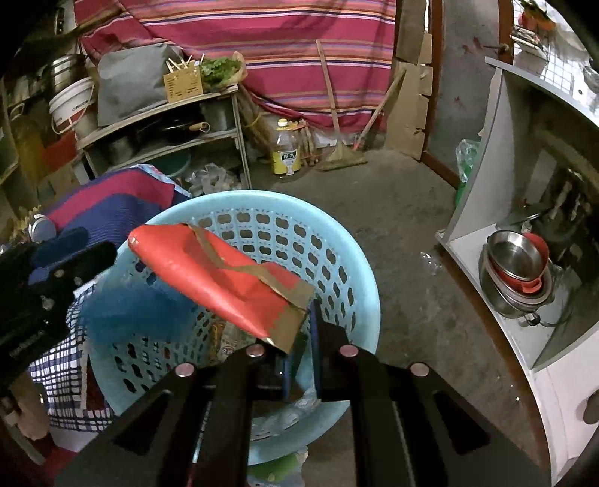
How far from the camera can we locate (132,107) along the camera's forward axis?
26.19 inches

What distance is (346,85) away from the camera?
3.737 ft

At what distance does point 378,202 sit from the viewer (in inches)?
42.64

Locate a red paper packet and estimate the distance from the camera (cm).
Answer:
(224,276), 9.6 cm

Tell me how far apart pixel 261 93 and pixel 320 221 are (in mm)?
1218

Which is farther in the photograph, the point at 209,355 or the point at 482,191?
the point at 482,191

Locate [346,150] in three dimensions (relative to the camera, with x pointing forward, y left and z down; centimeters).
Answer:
(130.7, -28.4, -58.5)

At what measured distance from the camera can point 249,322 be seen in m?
0.08

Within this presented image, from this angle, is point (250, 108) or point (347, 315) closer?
point (347, 315)

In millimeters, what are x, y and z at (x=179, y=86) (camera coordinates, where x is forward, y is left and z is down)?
(652, 473, -627)

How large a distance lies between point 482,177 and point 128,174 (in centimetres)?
88.9

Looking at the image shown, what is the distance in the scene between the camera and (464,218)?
24.21 inches

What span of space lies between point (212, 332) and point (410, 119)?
164.1 cm

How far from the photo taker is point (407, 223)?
968 mm

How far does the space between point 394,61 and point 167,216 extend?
63.86 inches

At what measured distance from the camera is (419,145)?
4.369 ft

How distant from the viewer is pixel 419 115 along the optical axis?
121.2cm

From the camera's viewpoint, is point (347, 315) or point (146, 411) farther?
point (347, 315)
